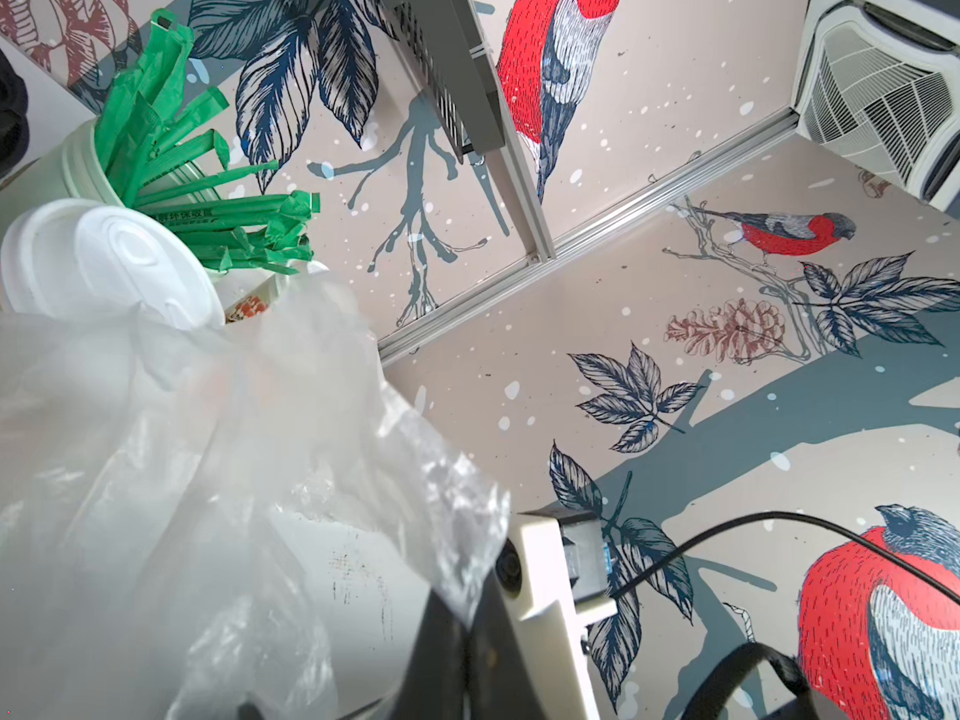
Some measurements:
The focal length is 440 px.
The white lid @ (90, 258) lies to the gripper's left.
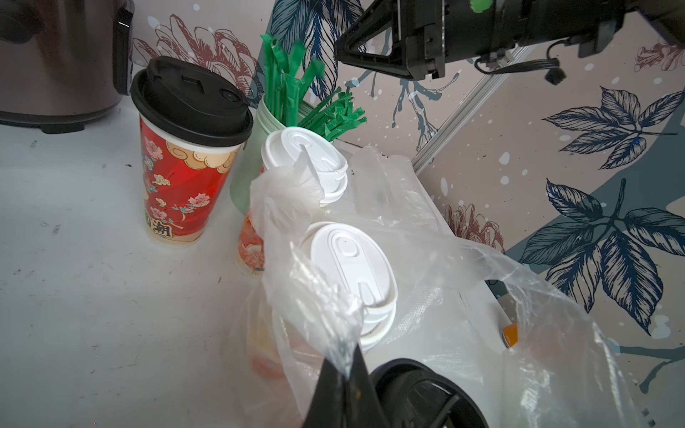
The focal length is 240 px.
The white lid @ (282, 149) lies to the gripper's left.
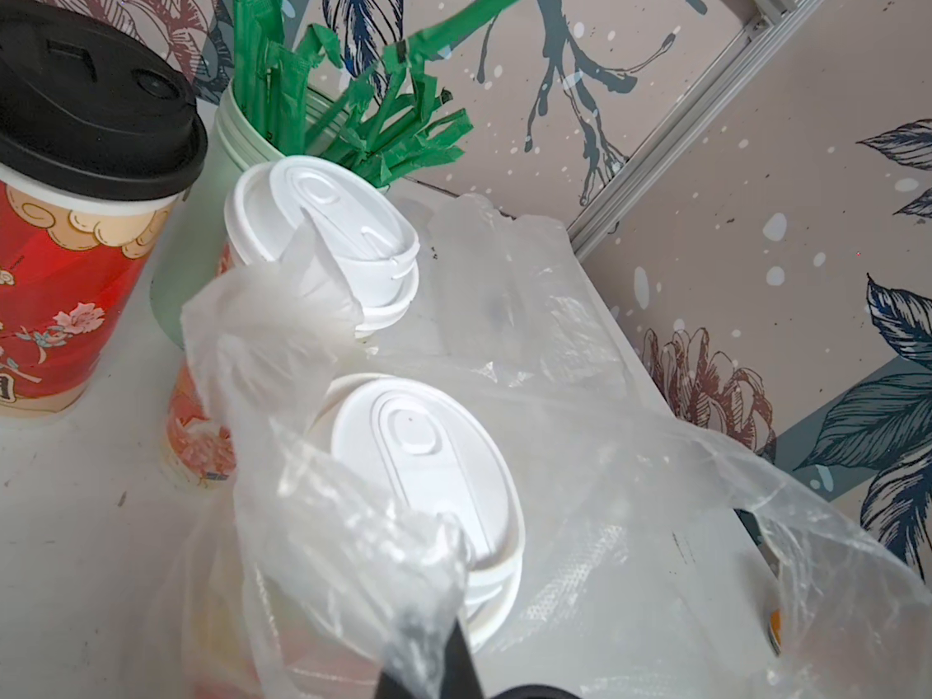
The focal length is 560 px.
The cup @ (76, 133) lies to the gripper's left.
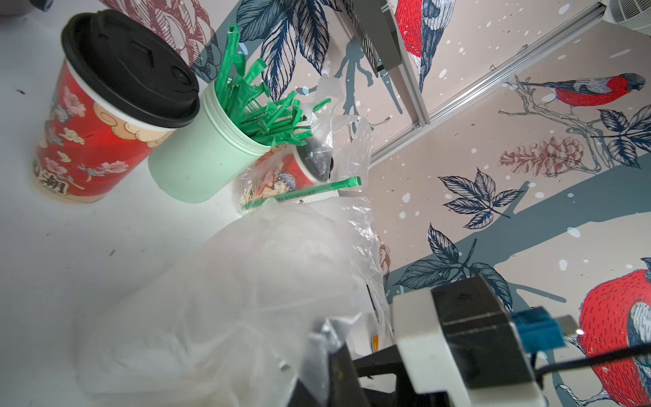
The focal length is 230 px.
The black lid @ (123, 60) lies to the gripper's left.
